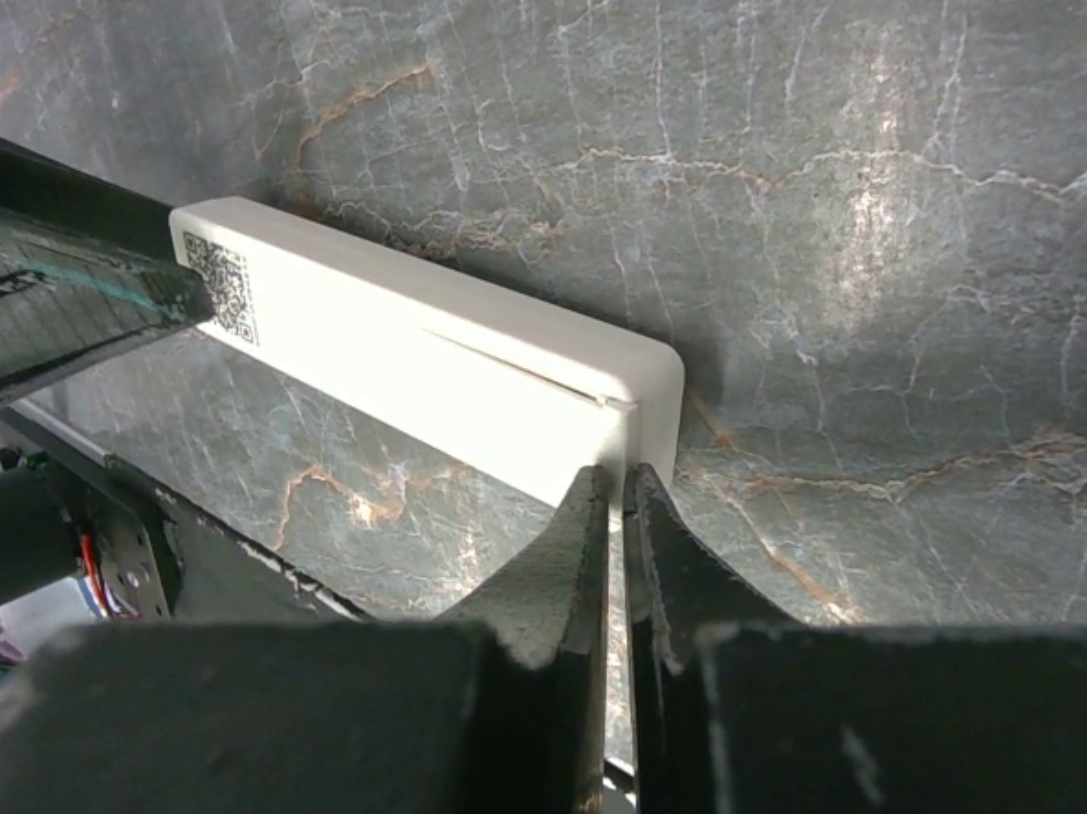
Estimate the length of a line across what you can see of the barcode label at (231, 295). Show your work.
True size ≈ 2.9 cm
Edges: (204, 238), (255, 344)
Size in pixels = √((255 - 204)² + (344 - 238)²) = 118 px
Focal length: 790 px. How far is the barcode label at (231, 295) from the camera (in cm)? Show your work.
Depth = focal length · true size / size in pixels = 790 · 2.9 / 118 = 19.4 cm
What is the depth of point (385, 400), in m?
0.175
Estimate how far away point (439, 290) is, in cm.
16.5
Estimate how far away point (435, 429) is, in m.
0.169
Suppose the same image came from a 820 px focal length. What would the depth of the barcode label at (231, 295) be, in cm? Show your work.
Depth = focal length · true size / size in pixels = 820 · 2.9 / 118 = 20.2 cm
